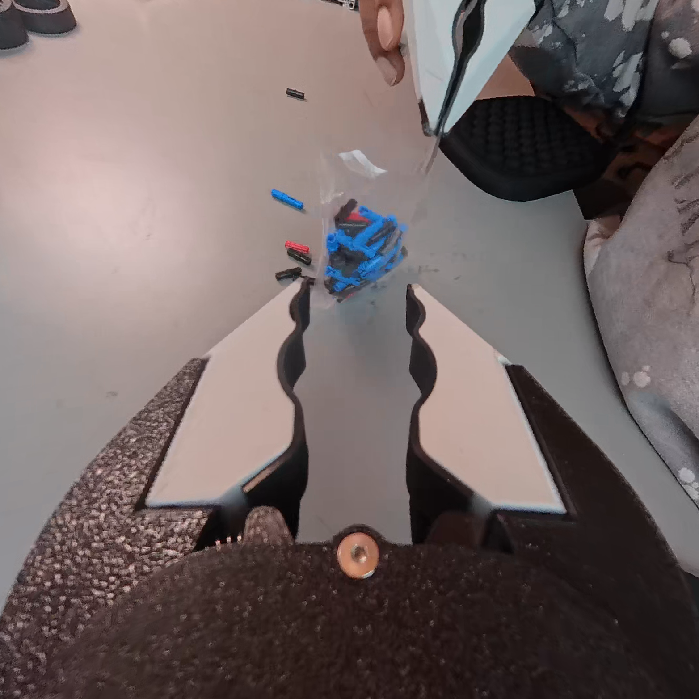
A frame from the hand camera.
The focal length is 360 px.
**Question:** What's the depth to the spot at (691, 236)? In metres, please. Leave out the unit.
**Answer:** 0.20

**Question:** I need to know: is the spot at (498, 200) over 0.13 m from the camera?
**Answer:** Yep

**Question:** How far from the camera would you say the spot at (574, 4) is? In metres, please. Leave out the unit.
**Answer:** 0.24

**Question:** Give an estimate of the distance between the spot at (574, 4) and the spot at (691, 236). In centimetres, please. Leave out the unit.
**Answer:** 20

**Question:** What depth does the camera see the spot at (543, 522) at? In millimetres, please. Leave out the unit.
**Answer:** 61

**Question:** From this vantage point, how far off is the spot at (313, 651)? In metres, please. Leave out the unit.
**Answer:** 0.05

